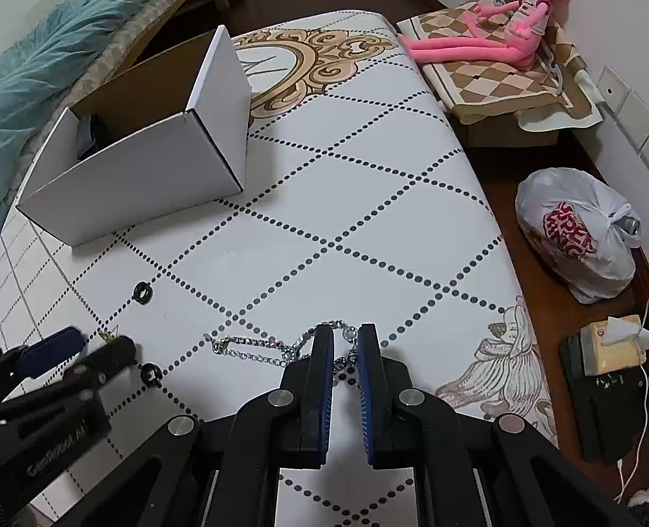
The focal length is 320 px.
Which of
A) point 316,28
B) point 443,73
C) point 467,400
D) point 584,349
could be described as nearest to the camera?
point 467,400

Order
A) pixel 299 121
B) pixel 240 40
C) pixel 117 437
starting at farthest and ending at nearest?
pixel 240 40, pixel 299 121, pixel 117 437

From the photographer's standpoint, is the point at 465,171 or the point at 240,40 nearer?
the point at 465,171

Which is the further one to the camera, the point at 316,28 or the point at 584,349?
the point at 584,349

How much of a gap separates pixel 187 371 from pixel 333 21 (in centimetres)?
37.0

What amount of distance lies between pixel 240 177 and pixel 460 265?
14.0 centimetres

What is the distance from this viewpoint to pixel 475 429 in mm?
62

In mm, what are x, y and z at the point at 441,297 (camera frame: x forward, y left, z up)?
(146, -55, -16)

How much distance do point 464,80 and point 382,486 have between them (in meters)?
0.680

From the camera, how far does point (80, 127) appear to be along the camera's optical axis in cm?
21.2

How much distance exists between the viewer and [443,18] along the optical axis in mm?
632

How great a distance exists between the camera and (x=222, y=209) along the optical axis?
0.198 m

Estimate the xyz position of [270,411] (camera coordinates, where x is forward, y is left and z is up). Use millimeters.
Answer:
(69, 13, -34)

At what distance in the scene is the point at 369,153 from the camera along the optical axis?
0.194 meters

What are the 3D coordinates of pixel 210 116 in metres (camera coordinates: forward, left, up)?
(0.156, 0.063, 0.078)

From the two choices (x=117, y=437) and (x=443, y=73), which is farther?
(x=443, y=73)

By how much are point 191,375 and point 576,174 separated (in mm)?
698

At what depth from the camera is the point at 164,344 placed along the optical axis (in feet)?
0.545

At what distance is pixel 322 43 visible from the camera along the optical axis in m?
0.272

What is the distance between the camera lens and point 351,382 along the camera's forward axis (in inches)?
5.48

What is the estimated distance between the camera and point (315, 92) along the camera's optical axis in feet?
0.765

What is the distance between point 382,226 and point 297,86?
15.8 centimetres

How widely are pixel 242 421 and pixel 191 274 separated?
5.33 inches
